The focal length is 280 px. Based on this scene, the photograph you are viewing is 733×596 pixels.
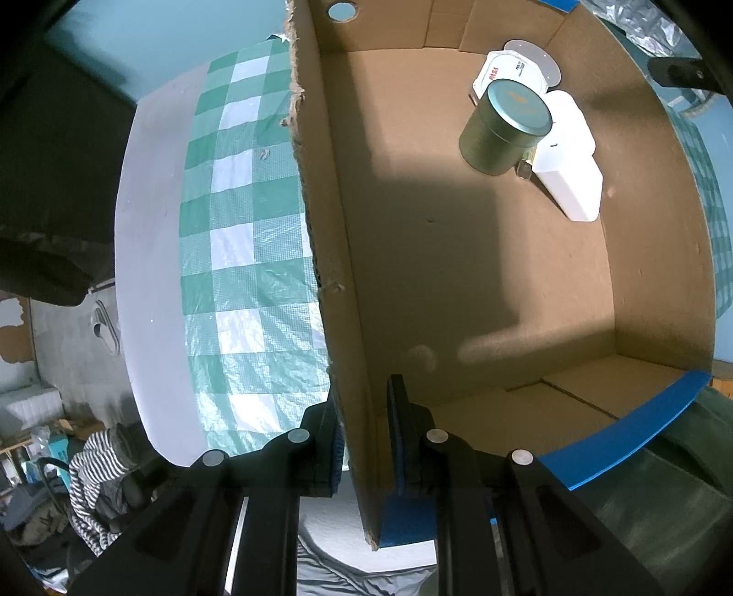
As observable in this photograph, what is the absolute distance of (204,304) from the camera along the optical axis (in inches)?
7.05

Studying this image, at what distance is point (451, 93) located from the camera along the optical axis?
17.0 cm

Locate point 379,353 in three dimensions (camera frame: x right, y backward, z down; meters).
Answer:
(0.009, -0.176, 0.028)

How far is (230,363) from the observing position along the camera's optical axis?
7.07 inches

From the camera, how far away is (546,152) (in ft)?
0.454

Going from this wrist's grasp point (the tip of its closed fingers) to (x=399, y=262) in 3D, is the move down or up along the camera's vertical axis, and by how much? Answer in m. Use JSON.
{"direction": "up", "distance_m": 0.063}

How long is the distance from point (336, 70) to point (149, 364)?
291mm

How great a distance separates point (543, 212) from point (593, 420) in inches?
5.88

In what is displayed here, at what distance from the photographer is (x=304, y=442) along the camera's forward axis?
0.076 m

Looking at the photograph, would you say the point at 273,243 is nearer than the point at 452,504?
No

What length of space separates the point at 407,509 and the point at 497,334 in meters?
0.133

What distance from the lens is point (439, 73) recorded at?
0.170 metres

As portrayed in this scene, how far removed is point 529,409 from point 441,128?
200mm

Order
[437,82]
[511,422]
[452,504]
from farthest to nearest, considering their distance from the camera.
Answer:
[437,82] > [511,422] > [452,504]

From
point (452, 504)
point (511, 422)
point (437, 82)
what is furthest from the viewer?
point (437, 82)

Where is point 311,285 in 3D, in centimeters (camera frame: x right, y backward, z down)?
(-3.4, -17.9, -1.5)

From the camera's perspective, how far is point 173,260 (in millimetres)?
179

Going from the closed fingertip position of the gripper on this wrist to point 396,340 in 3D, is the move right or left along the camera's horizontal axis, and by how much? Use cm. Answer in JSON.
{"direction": "right", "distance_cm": 2.1}

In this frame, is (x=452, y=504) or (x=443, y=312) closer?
(x=452, y=504)

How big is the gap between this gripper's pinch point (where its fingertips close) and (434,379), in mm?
66

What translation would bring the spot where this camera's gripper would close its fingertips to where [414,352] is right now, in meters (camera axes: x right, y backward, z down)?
(0.032, -0.046, -0.006)

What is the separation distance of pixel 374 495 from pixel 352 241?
5.59 inches

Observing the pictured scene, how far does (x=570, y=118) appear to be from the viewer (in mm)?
130

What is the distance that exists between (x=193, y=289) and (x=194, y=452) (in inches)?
5.36

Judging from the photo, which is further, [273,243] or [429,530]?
[273,243]

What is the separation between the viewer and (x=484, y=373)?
0.176 m

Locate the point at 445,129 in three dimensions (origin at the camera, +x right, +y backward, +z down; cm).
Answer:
(5.9, -17.2, -13.2)
